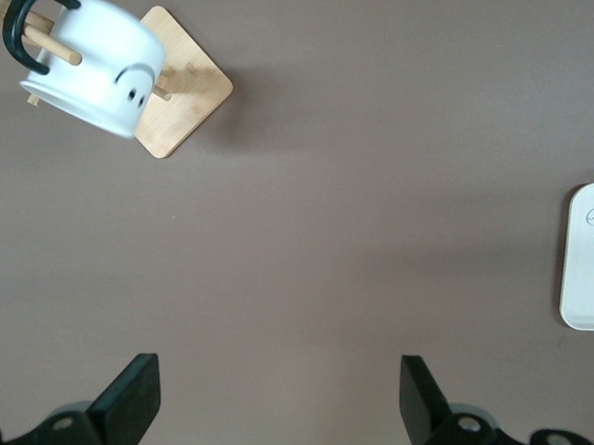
The spot at (145, 94) is how far from the camera? (in cm)
Approx. 35.7 centimetres.
So how far away from us is the spot at (379, 368) in this picture? (in cm)
Approx. 64.8 centimetres.
I want to know how far the spot at (184, 362) is from the camera. (in cm)
Approx. 67.6 centimetres.
